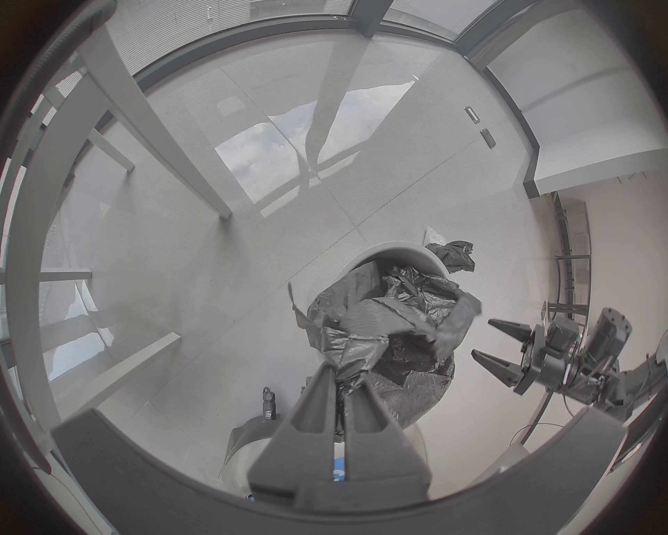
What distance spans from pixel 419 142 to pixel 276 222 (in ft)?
1.924

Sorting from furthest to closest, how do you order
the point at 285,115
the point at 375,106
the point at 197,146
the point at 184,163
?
the point at 375,106 > the point at 285,115 > the point at 197,146 > the point at 184,163

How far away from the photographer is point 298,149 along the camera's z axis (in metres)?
0.421

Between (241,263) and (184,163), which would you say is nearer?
(184,163)

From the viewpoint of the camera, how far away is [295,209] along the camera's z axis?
420mm

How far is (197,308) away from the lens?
35.1cm

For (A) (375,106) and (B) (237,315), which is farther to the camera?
(A) (375,106)

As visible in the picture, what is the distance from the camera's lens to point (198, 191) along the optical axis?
0.225 meters

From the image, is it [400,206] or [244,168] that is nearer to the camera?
[244,168]

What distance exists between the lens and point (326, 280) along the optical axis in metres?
0.441

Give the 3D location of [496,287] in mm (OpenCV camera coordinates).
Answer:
(754, 89, 654)

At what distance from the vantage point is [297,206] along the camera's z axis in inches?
16.61

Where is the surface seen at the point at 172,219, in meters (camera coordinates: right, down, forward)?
(-0.391, -0.119, 0.331)

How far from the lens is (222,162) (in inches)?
14.39

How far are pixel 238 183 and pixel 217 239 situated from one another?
14.4 cm

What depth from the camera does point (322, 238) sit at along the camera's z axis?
0.438 meters

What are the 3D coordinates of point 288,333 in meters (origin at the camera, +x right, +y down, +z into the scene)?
(-0.112, 0.156, 0.412)

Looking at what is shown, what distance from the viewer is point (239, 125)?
1.224 ft

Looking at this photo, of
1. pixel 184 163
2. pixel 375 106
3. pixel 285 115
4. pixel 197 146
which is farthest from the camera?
pixel 375 106

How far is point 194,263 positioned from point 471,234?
0.910 metres

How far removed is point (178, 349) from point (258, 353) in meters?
0.209

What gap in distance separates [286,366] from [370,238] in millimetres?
398

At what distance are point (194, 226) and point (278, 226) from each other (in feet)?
0.671
